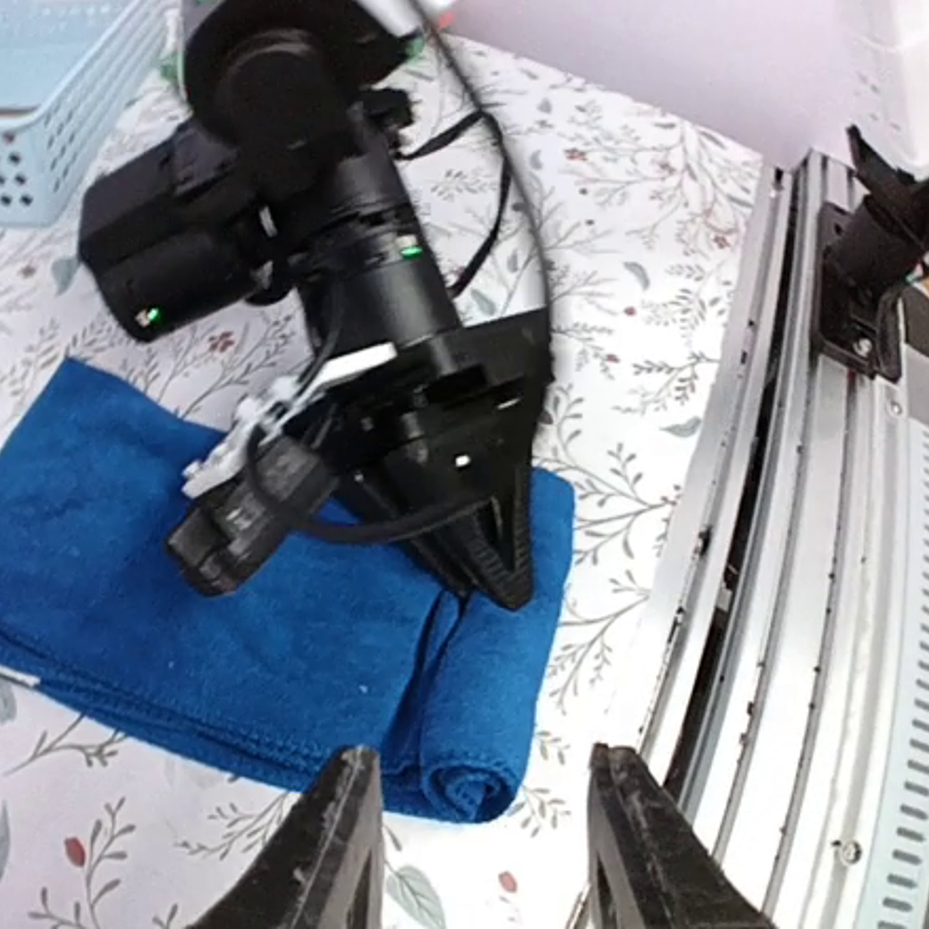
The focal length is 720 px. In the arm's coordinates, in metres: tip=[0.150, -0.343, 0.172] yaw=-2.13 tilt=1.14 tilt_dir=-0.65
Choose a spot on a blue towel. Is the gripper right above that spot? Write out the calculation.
Blue towel: at (343, 649)
Where the gripper would land: (393, 852)
Offset right in the image ≈ -0.023 m
Offset up in the image ≈ 0.073 m
Image right, in the arm's axes = (cos(yaw), sin(yaw)) = (cos(-2.13), sin(-2.13)) = (-0.531, -0.848)
Image up, in the arm's axes = (-sin(yaw), cos(yaw)) = (0.848, -0.531)
Move = offset right × image right + offset up × image up = -0.023 × (-0.531, -0.848) + 0.073 × (0.848, -0.531) = (0.074, -0.019) m
Target = tip + move = (0.150, -0.343) + (0.074, -0.019) = (0.224, -0.362) m
Distance to move = √(0.074² + (-0.019)²) = 0.076 m
Lined up (within 0.02 m)? 0.076 ≥ 0.02, so no
